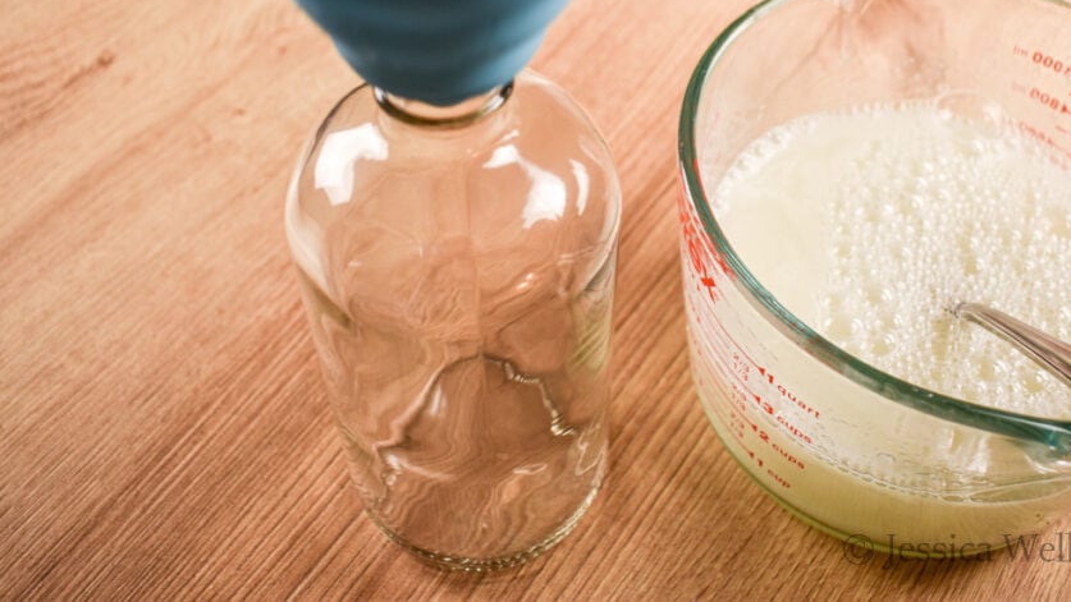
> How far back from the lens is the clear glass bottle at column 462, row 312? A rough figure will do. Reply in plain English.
About 50 centimeters from the camera.
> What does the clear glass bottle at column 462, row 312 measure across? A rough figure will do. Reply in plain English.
Maybe 8 centimeters.
